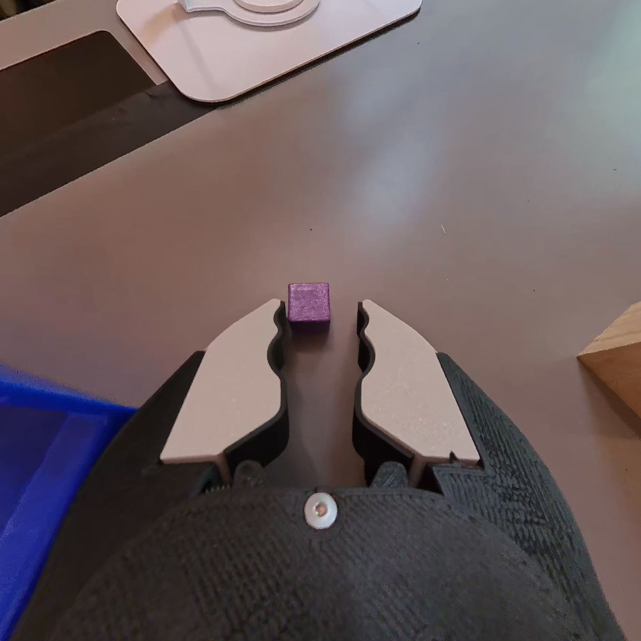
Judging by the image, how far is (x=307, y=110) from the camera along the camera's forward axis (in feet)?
0.662

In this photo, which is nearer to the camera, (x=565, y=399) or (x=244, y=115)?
(x=565, y=399)

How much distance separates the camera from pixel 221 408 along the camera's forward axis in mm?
73

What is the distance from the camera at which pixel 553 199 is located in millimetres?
175

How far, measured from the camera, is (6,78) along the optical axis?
0.213 meters

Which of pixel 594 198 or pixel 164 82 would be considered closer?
pixel 594 198

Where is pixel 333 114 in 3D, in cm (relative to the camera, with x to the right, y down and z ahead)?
(0.9, -14.9, 20.1)

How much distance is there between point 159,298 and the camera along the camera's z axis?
0.156 meters

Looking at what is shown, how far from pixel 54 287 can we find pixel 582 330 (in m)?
0.293

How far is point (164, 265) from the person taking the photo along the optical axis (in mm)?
162

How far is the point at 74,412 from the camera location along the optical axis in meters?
0.079

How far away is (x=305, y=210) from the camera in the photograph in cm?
17.4

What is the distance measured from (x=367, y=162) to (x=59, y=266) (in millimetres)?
200

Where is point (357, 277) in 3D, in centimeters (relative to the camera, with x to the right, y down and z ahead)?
(2.2, -2.4, 15.9)

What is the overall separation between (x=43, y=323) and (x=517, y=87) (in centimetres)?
35.2

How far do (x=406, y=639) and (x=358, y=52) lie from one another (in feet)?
1.042

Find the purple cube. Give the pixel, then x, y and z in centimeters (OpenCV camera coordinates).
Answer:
(309,306), at (-0.5, -0.7, 13.0)

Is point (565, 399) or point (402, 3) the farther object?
point (402, 3)
